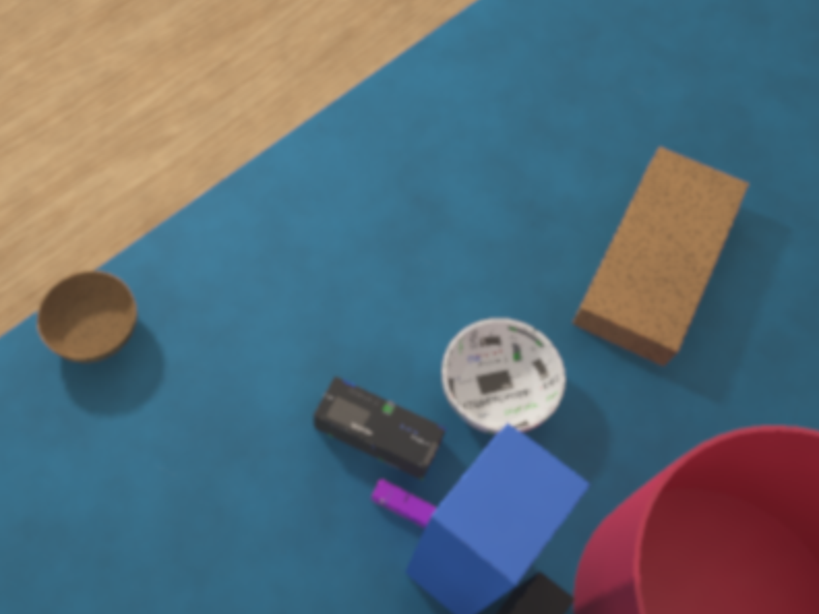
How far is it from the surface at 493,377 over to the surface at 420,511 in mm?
Roughly 136 mm
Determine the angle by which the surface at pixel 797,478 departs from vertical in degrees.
Roughly 1 degree
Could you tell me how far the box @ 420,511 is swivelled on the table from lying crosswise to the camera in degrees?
Roughly 26 degrees
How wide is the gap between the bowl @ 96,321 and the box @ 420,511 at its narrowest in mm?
Roughly 240 mm
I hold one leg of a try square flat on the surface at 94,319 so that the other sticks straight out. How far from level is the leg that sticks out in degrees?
Roughly 90 degrees
